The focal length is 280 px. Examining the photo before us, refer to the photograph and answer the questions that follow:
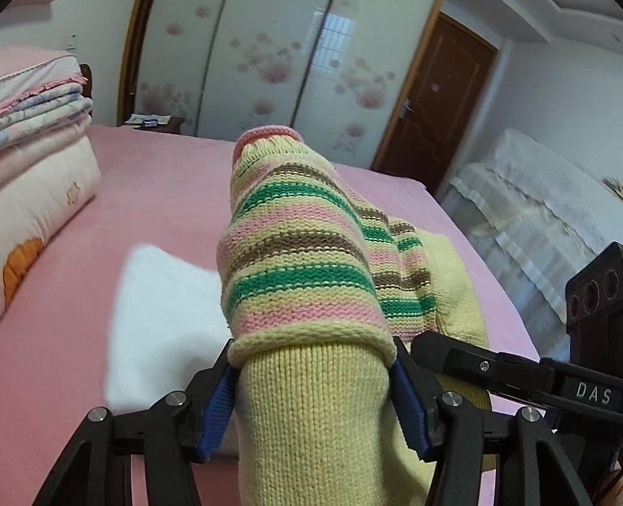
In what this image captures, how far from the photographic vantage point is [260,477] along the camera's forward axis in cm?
6.5

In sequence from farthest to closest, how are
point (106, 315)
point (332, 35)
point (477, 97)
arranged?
point (477, 97)
point (332, 35)
point (106, 315)

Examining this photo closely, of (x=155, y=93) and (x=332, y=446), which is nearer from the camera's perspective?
(x=332, y=446)

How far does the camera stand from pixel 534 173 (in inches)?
54.73

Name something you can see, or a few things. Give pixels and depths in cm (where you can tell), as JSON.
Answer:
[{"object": "white folded cloth", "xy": [159, 319]}, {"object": "bed", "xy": [59, 374]}, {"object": "striped knit sweater", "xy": [297, 246], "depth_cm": 10.0}]

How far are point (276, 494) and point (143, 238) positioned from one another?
2.434ft

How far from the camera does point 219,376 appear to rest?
0.085m

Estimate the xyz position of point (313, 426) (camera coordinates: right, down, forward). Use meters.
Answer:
(0.001, 0.049, 0.070)

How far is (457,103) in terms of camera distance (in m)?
2.438

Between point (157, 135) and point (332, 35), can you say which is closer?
point (157, 135)

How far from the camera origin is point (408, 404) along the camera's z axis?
2.87 inches

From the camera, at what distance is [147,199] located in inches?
31.43

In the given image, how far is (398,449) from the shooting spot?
0.075m

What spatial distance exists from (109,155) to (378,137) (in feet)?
6.131

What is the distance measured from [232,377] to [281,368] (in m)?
0.024

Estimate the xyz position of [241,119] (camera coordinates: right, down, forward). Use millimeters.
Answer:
(-513, -1003, 1901)

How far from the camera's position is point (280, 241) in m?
0.101
